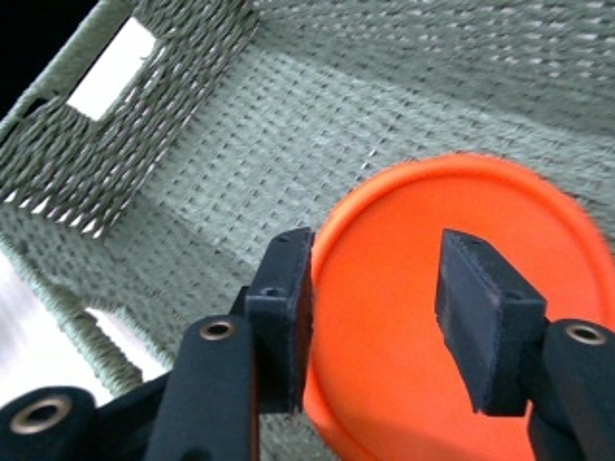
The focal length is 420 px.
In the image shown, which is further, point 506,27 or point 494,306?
point 506,27

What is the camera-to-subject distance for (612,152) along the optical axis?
214 millimetres

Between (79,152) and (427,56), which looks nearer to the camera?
(427,56)

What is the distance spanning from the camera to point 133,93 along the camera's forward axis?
0.337 m

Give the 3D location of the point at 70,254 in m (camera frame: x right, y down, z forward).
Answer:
(-0.156, 0.016, 0.286)

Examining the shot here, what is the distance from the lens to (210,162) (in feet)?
1.158

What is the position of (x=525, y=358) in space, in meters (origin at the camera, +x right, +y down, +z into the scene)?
(0.037, 0.022, 0.069)

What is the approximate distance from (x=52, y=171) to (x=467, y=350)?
0.333 m

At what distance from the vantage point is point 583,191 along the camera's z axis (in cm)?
21.4

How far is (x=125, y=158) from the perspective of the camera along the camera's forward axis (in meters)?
0.356

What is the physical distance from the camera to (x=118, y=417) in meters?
0.062

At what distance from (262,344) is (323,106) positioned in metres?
0.273

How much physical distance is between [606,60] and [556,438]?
224 mm

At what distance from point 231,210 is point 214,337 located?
0.858 feet

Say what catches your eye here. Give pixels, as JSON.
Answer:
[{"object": "orange plate", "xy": [393, 306]}]

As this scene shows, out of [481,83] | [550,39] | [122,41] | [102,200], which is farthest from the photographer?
[122,41]

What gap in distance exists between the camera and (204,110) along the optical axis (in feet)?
1.249

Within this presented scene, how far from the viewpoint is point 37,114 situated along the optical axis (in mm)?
299
